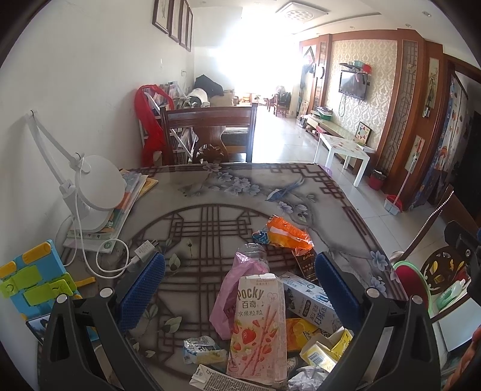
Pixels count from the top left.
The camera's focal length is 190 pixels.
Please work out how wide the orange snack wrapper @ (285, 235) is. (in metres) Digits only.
0.050
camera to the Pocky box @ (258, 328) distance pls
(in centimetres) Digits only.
20.3
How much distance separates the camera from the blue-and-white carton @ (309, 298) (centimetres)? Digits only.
23.5
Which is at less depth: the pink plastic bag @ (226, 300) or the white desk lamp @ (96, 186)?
pink plastic bag
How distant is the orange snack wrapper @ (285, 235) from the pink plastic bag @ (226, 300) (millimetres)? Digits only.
181
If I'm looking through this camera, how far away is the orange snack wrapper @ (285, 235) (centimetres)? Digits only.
36.0
